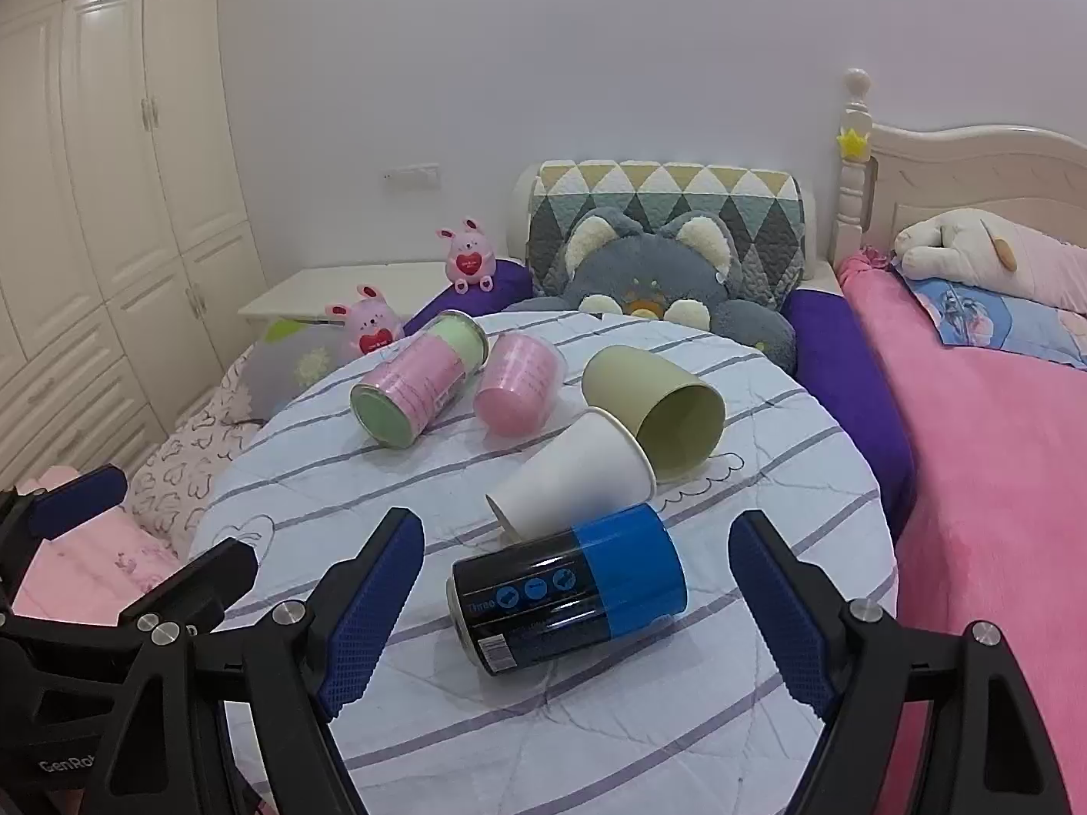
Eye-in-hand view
Out of the round striped table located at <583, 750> and the olive cup located at <651, 405>, the one further from the camera is the olive cup.
The pink cup located at <514, 382> is roughly 2.4 inches across.
When the white paper cup located at <575, 473> and the blue-and-black can located at <568, 590> are compared by camera distance, the farther is the white paper cup.
Between the pink-green can located at <418, 377> and the grey bear cushion, the nearer to the camera turns out to be the pink-green can.
